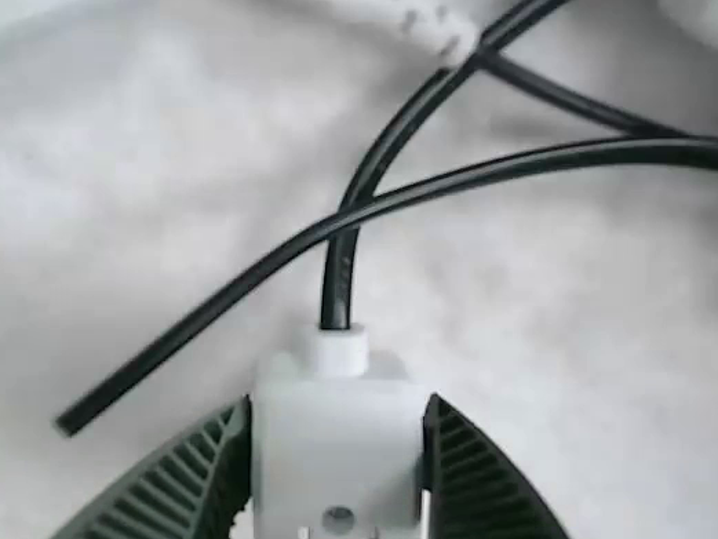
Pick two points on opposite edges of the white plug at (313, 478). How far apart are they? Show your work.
True size ≈ 2.9 cm
Edges: (252, 478), (419, 478)
Size in pixels = 419 - 252 = 167 px
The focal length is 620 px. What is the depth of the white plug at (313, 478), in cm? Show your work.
Depth = focal length · true size / size in pixels = 620 · 2.9 / 167 = 10.8 cm
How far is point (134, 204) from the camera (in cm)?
11.9
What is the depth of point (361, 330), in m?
0.112
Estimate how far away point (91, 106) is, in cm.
11.0
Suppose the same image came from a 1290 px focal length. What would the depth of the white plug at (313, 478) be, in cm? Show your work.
Depth = focal length · true size / size in pixels = 1290 · 2.9 / 167 = 22.4 cm
